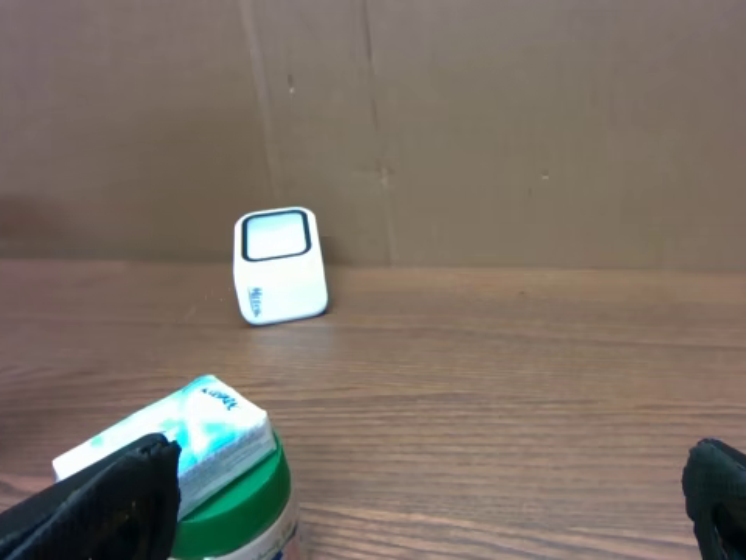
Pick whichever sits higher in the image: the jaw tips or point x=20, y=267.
point x=20, y=267
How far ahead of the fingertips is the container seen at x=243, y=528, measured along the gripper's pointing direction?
around 8.3 cm
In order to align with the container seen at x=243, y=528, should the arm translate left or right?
left
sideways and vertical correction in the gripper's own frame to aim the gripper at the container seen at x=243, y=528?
left 9.0 cm, down 12.2 cm
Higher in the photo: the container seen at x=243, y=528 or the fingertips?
the fingertips
